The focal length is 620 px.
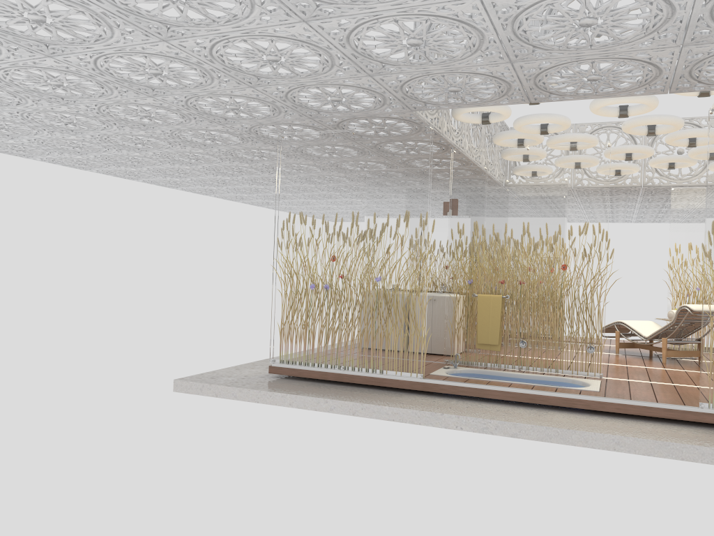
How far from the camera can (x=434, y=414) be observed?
557cm

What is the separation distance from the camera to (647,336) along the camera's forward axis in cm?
859

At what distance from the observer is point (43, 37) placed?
4.80m

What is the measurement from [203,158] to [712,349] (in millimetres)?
7559

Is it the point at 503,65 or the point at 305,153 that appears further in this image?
the point at 305,153

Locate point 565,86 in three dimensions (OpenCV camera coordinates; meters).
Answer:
(1.86, -1.62, 5.50)

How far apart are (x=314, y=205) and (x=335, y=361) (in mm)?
1730

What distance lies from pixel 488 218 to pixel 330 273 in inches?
80.6

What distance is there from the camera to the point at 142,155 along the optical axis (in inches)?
389

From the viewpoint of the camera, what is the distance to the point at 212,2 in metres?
4.07

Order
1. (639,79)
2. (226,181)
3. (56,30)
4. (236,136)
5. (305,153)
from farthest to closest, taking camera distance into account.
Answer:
(226,181) > (236,136) > (305,153) > (639,79) > (56,30)

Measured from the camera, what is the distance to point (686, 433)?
5.15 meters

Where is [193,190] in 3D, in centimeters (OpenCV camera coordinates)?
(-376, -179, 1420)

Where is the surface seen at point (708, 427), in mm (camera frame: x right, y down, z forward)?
(3061, 1386, 5381)

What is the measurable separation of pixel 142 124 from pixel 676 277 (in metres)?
8.31

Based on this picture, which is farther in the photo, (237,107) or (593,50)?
(237,107)

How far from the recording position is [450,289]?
750 centimetres

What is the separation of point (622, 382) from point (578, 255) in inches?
56.9

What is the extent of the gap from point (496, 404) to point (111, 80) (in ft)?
15.8

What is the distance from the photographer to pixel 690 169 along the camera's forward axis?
11.0m

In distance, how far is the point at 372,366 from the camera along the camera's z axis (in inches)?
257

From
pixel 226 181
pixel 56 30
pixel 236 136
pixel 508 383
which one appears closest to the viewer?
pixel 56 30

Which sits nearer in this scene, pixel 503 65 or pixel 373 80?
pixel 503 65
